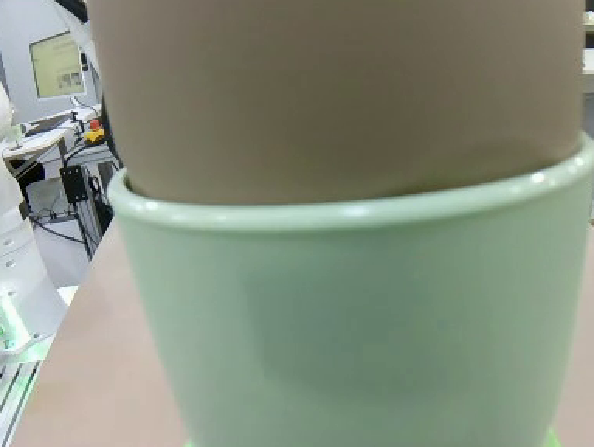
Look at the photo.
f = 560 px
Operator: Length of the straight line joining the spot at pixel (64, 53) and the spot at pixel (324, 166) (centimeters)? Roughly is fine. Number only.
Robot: 340
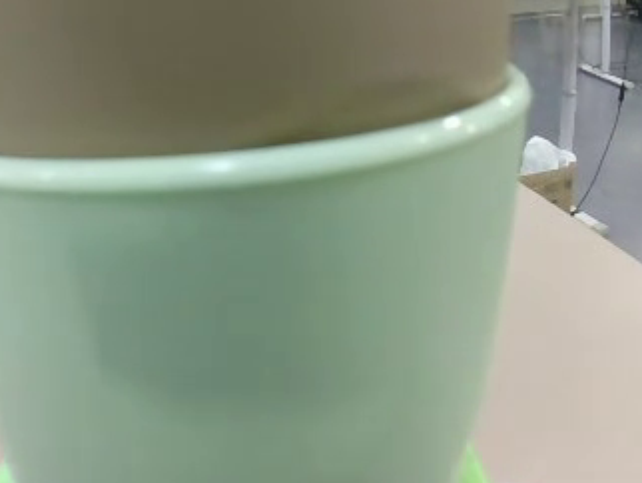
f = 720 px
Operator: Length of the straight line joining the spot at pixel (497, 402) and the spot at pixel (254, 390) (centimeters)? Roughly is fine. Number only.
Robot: 34
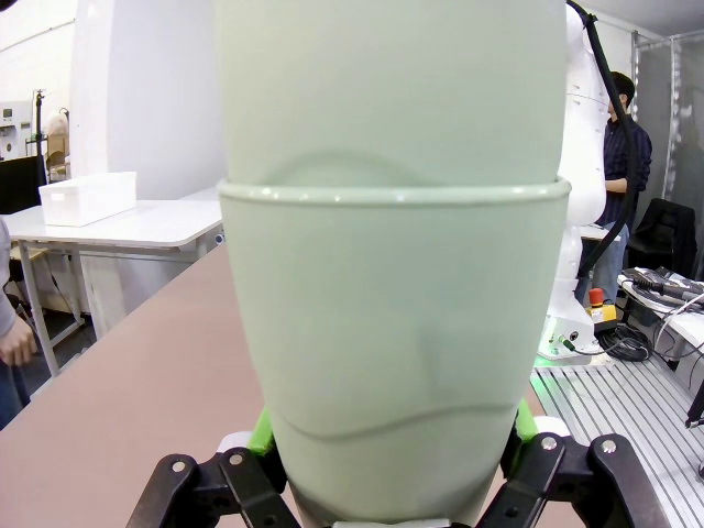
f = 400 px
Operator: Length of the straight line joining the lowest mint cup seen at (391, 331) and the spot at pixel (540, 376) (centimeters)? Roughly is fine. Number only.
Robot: 77
